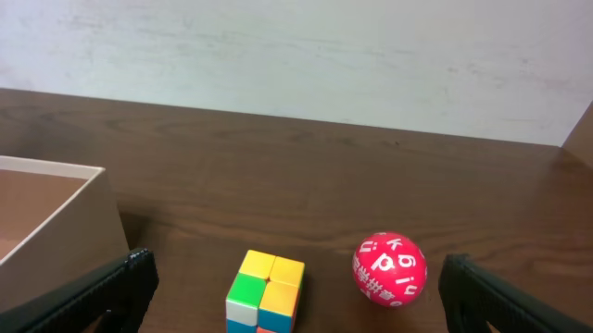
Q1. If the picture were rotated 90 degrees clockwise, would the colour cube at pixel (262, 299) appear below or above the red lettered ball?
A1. above

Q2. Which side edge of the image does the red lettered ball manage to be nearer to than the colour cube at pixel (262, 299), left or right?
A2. right

